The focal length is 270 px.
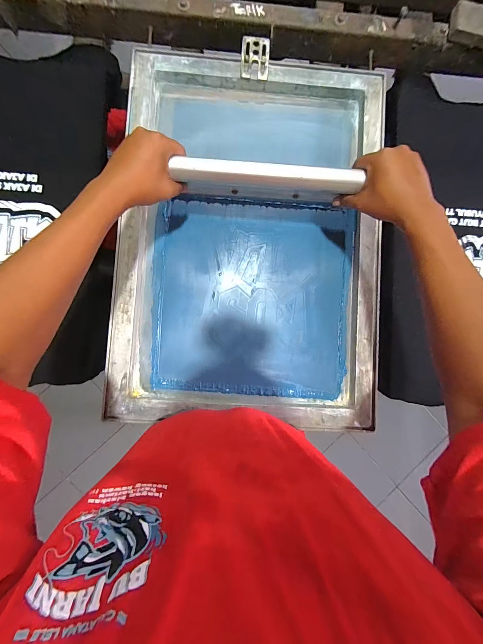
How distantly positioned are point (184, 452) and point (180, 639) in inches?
6.55

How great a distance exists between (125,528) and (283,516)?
122mm

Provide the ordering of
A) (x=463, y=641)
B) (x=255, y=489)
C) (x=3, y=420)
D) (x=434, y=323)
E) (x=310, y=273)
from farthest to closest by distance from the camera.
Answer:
(x=310, y=273)
(x=434, y=323)
(x=255, y=489)
(x=3, y=420)
(x=463, y=641)

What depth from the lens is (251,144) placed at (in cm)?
52.4

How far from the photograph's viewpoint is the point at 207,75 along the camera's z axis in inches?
19.91

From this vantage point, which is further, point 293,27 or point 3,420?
point 293,27

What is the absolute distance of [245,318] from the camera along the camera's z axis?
502 millimetres

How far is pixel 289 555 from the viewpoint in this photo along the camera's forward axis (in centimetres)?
18.6

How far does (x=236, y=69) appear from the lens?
500 millimetres

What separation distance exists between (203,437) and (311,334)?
27.8 centimetres

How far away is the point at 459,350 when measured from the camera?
286 millimetres

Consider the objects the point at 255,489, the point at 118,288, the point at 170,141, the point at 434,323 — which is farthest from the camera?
the point at 118,288

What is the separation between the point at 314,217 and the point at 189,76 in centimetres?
35.5

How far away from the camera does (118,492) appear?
9.42 inches

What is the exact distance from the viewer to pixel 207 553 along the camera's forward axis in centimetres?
17.7

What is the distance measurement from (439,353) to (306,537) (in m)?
0.243

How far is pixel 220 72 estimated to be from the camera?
501 mm

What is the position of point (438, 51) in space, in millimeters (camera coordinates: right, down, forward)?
(389, -532, 526)

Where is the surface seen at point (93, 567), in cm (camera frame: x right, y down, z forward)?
(-9.7, 16.1, 17.5)

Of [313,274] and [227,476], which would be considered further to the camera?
[313,274]

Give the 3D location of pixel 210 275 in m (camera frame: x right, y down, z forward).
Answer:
(-0.059, -0.088, 0.505)

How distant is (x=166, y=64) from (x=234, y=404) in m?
0.634

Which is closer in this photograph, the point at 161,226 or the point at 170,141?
the point at 170,141
